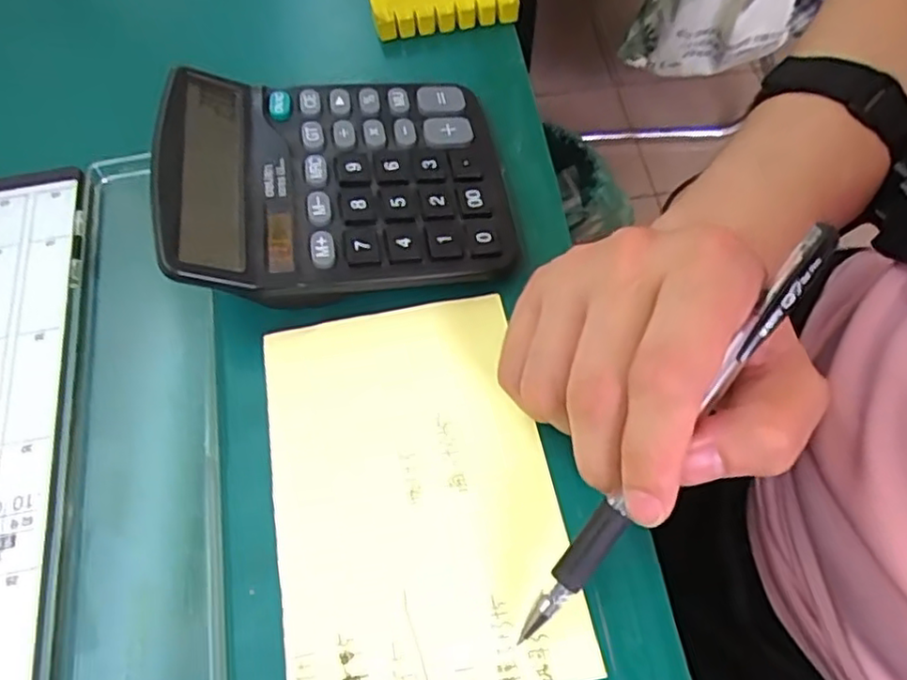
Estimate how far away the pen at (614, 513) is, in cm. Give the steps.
Edges: (830, 227), (518, 642)
True span across the line of sight ~ 16.3 cm
Span in pixels = sqrt((830 - 518)**2 + (642 - 227)**2) = 519 px
Focal length ~ 670 px
Depth = focal length * true span / span in pixels = 670 * 16.3 / 519 = 21.0 cm
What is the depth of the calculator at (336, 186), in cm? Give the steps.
Edges: (150, 181), (510, 205)
True span across the line of sight ~ 15.9 cm
Span in pixels = sqrt((510 - 150)**2 + (205 - 181)**2) = 361 px
Depth = focal length * true span / span in pixels = 670 * 15.9 / 361 = 29.5 cm
